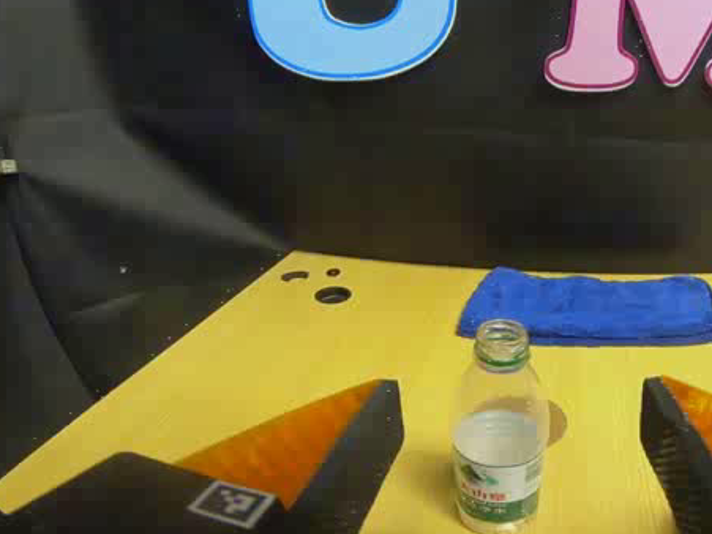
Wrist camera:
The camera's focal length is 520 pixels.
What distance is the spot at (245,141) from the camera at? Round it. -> Its depth is about 27 inches.
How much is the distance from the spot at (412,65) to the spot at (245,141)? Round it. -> Roughly 11 inches in a straight line.
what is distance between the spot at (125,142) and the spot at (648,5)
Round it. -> Close to 31 inches.
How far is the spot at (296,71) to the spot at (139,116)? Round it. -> Estimated: 12 inches.
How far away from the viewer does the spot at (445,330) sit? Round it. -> Roughly 23 inches from the viewpoint.
